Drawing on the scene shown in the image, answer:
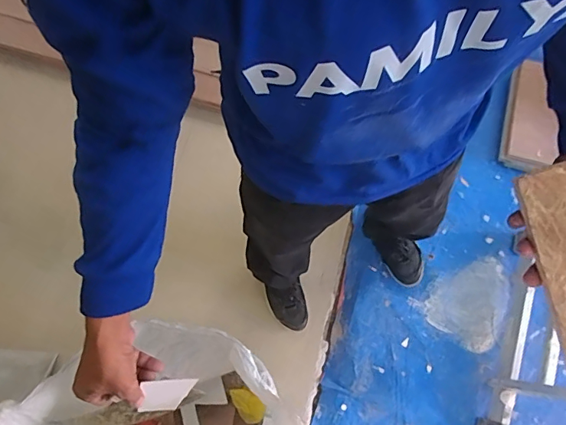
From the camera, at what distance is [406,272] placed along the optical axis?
139.0cm

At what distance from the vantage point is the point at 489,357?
1.372m

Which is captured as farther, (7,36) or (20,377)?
(7,36)

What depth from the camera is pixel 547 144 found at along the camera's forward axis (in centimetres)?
155.3

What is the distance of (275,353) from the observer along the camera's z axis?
4.490 ft

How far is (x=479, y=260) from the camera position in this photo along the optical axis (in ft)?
4.978

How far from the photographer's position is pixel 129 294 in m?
0.480

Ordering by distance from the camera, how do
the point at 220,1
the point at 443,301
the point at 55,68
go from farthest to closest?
1. the point at 55,68
2. the point at 443,301
3. the point at 220,1

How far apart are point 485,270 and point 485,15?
4.450ft

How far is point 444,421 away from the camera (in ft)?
4.268

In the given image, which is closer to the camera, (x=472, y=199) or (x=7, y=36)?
(x=472, y=199)

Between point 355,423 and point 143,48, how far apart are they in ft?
4.190

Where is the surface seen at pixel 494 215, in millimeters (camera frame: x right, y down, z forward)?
(710, 9, 1564)

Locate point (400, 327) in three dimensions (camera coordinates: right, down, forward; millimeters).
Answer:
(362, 355, 1411)

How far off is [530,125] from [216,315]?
122.5cm

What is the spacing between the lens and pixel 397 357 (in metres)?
1.369

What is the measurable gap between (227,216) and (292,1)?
1.267 m

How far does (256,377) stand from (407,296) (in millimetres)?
940

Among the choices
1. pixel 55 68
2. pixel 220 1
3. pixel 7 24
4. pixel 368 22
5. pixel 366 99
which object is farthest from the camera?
pixel 55 68

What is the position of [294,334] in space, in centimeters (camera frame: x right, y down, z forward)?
(3.3, 38.3, 139.8)

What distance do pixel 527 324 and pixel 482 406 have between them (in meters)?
0.271

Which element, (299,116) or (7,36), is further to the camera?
(7,36)

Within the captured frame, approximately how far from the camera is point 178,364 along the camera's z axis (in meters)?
0.858
